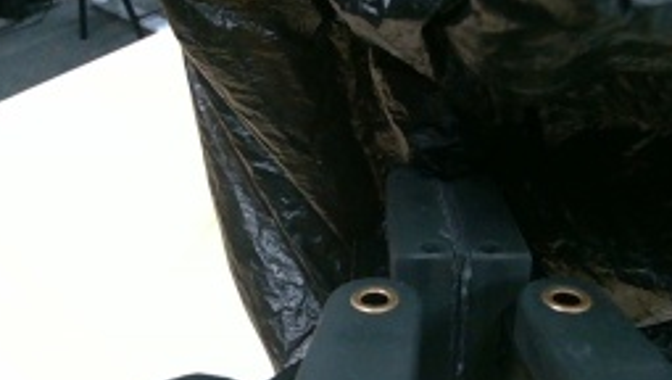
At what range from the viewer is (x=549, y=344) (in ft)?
0.218

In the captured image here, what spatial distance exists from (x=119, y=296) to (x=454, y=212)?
0.277 metres

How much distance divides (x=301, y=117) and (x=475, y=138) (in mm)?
36

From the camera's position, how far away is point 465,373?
87 mm

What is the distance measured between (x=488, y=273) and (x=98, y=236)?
0.326 meters

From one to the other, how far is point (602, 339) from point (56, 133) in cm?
45.7

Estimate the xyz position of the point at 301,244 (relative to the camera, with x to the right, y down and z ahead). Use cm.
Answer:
(-0.8, 1.4, 14.8)

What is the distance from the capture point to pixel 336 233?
0.458ft

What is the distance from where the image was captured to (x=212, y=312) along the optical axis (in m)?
0.312

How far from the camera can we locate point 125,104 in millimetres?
474

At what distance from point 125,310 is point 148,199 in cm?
8.9

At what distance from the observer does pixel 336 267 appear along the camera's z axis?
0.147 metres

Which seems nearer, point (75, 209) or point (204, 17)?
point (204, 17)

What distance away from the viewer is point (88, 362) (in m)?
0.295

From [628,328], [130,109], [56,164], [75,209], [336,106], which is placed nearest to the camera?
[628,328]

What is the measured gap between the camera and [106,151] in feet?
1.406

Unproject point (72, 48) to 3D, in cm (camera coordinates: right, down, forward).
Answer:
(-84.5, -45.5, 194.2)

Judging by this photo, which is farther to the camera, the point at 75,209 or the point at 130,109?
the point at 130,109

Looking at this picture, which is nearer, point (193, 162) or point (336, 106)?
point (336, 106)

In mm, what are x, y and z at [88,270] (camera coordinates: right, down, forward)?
(-141, 47, 342)

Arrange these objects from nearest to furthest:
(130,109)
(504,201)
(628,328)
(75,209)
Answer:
(628,328) < (504,201) < (75,209) < (130,109)

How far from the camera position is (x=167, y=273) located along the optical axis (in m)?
0.336

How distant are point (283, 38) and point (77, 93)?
0.441 metres
